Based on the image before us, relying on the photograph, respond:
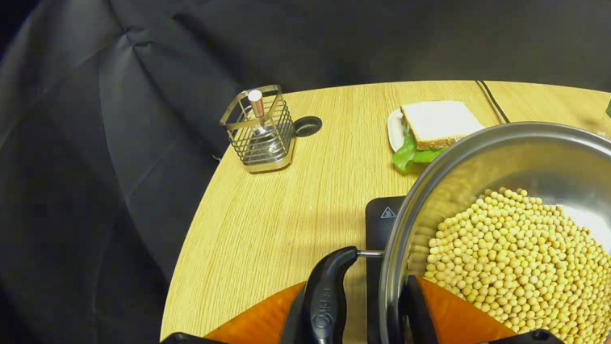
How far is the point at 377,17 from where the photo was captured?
411 mm

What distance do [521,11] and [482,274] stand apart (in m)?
0.588

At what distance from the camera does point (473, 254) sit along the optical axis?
16.2 centimetres

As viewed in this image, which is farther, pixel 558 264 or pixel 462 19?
pixel 462 19

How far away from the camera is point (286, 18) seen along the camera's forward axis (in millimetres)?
454

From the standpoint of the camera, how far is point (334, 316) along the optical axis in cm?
10.9

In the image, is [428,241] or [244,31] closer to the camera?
[428,241]

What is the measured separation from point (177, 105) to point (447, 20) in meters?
0.656

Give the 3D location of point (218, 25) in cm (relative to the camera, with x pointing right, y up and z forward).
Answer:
(-22.1, 37.5, 47.5)

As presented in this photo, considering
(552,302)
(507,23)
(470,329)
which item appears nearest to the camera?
(470,329)

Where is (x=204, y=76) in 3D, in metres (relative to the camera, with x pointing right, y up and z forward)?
(-0.267, 0.270, 0.575)

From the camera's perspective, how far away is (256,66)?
0.566 metres

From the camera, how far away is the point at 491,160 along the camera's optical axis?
16.1 cm

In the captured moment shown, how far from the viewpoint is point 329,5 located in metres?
0.411

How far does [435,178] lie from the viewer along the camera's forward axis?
151mm

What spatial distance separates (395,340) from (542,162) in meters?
0.207

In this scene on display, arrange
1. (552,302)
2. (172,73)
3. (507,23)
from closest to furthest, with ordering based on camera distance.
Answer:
(552,302) → (507,23) → (172,73)

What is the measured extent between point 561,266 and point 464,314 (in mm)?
141

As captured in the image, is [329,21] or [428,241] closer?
[428,241]

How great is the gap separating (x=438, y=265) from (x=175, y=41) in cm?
69.8

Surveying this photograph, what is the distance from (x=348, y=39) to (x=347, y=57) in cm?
4.8

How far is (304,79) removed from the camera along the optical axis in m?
0.577

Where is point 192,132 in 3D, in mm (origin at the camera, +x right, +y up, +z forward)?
(-308, 119, 635)
